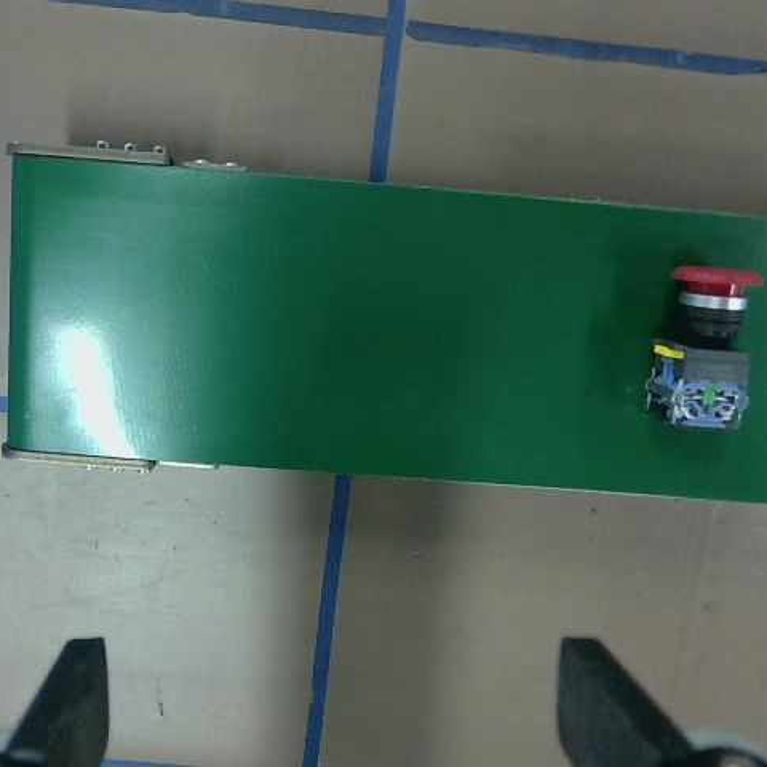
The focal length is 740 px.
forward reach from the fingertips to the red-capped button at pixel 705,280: 217 millimetres
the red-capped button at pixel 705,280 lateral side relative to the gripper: right
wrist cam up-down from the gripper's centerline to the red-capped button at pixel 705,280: up by 86 millimetres
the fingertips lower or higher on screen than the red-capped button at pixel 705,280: lower
